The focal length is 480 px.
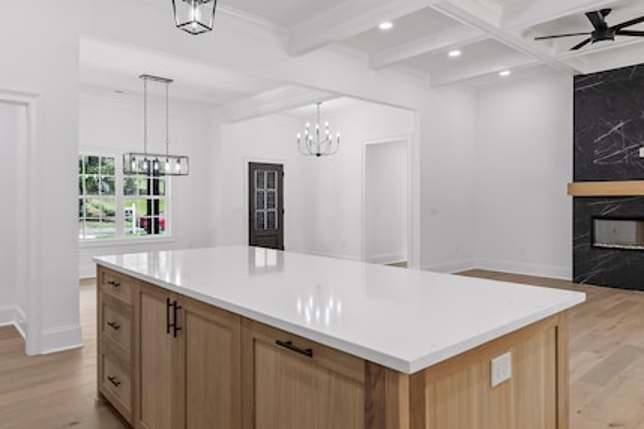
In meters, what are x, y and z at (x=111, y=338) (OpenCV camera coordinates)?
(-1.13, 0.66, 2.52)

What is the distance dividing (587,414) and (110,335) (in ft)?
8.58

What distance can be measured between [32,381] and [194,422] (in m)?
1.84

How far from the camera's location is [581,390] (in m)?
3.06

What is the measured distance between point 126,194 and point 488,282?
6.74m

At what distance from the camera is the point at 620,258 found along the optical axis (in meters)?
6.36

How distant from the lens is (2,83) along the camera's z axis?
10.5ft

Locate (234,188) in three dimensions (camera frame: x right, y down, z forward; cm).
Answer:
(-154, -46, 827)

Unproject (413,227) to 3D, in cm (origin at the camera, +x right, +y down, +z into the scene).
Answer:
(130, 18, 703)

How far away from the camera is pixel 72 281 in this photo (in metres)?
3.60

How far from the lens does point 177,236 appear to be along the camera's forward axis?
7937 mm

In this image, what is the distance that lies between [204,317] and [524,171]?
667cm

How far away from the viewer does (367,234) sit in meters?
8.66

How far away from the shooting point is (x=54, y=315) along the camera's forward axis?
3.52 meters

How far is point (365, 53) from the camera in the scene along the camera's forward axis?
5.88m

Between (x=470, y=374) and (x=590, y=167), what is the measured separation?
6168 millimetres

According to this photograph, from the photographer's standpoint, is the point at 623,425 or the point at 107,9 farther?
the point at 107,9

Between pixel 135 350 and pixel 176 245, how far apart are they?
5885 millimetres

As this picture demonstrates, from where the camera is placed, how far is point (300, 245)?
372 inches

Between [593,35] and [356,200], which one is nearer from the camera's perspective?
[593,35]

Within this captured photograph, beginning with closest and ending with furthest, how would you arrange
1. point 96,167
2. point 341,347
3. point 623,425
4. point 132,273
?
point 341,347
point 132,273
point 623,425
point 96,167

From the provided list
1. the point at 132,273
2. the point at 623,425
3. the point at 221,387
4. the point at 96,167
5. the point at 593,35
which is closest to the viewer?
the point at 221,387

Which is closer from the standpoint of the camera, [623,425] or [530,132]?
[623,425]
